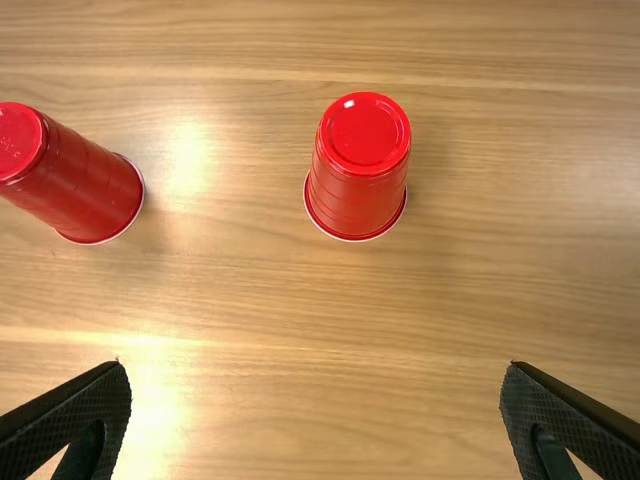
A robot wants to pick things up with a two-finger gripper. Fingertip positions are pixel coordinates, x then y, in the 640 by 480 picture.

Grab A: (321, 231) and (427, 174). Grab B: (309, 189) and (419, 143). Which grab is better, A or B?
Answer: B

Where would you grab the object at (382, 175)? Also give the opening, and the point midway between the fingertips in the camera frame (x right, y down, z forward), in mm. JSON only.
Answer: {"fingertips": [[302, 156], [418, 175]], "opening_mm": 87, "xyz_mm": [34, -56, 286]}

